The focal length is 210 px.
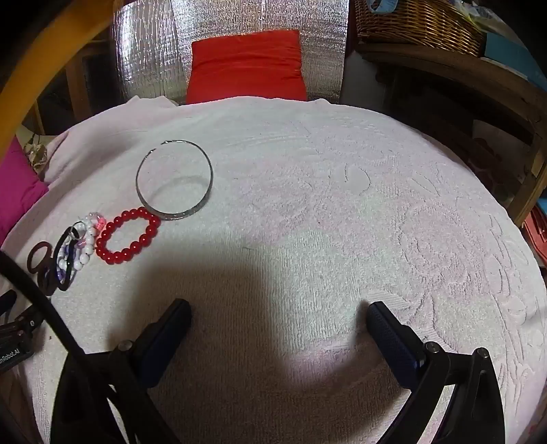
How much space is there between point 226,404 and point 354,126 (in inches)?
15.92

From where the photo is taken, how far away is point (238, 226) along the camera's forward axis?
148 mm

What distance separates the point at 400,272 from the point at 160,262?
164 millimetres

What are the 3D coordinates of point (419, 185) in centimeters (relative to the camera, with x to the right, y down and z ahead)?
(16.8, -6.5, 20.1)

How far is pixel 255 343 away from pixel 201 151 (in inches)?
8.91

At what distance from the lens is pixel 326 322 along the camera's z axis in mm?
103

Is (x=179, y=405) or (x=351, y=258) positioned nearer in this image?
(x=179, y=405)

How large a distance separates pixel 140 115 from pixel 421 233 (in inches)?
23.01

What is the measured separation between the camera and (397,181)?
7.88 inches

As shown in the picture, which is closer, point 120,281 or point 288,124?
point 120,281

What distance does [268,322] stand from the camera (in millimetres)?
103

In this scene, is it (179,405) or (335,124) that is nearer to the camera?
(179,405)

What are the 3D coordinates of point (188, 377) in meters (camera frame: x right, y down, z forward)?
(-0.044, 0.068, 0.082)

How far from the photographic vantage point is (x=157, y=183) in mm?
191

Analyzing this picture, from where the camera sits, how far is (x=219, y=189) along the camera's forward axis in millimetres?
178

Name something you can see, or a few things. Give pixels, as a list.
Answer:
- bangle (209, 178)
- wicker basket (416, 27)
- red bracelet (103, 238)

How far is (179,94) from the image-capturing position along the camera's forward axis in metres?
0.676

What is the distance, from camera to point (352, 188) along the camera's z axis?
18.2cm
